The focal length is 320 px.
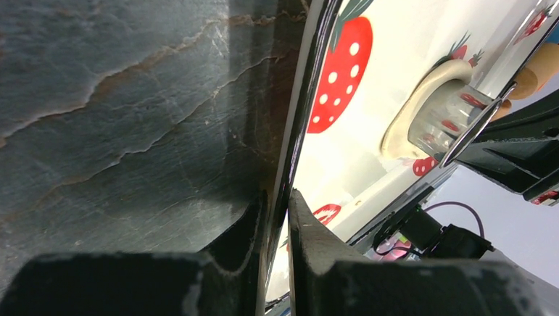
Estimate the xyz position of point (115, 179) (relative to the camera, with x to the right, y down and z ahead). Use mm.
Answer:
(-45, 6, 85)

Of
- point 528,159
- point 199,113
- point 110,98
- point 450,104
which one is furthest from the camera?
point 528,159

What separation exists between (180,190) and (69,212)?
3.3cm

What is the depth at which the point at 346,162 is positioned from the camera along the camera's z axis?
19.7cm

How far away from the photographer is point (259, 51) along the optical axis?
0.09 m

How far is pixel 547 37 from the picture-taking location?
1.242 ft

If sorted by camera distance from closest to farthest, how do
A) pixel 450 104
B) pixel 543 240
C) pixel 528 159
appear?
pixel 450 104, pixel 528 159, pixel 543 240

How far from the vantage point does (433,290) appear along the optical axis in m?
0.03

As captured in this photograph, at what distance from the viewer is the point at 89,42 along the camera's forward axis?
0.06 meters

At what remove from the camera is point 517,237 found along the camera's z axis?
0.75 metres

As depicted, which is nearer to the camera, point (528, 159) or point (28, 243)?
point (28, 243)

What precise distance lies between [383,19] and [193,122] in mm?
82

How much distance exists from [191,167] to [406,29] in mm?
108

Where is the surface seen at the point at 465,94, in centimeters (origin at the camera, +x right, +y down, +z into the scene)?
(12.5, -4.2, 20.7)

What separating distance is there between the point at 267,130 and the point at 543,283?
1.916ft

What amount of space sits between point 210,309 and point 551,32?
0.51 m

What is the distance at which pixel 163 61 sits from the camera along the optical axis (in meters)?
0.07

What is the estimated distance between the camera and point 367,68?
0.14m

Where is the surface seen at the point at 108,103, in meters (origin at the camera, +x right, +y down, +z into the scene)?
(-0.038, -0.012, 0.070)

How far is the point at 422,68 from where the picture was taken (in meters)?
0.18

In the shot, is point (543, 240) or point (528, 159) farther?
point (543, 240)

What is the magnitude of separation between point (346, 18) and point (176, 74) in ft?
0.20

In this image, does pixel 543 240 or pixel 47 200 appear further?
pixel 543 240
